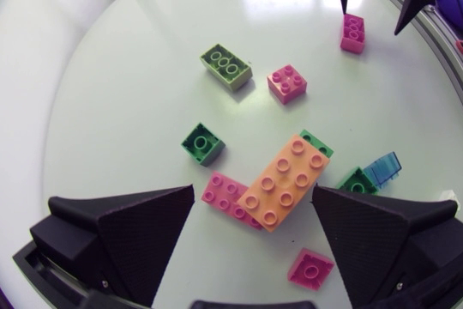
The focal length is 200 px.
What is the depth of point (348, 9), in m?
0.246
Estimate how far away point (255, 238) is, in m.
0.171
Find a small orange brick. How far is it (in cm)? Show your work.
Location: (271, 197)
Opposite edges: (266, 167), (301, 197)
Size in the image = √((301 − 266)² + (197 − 167)²) = 46 px
Real size ≈ 3.0 cm
Distance from the camera = focal length × real size / size in the image = 200 × 3.0 / 46 = 13.0 cm
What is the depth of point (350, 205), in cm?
7.4
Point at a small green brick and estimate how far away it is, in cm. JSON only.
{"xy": [229, 69], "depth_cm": 21.1}
